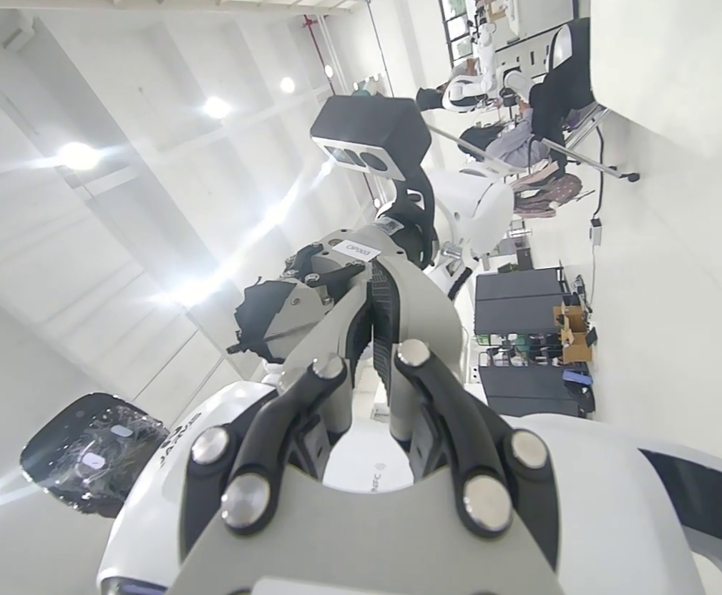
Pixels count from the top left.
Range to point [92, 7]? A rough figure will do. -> ~331 centimetres
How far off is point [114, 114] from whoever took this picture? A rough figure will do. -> ~358 centimetres
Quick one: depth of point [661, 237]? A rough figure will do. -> ~179 centimetres
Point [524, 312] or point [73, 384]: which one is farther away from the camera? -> point [524, 312]
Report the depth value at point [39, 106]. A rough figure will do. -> ~329 centimetres
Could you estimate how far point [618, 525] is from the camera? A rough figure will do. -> ~24 centimetres
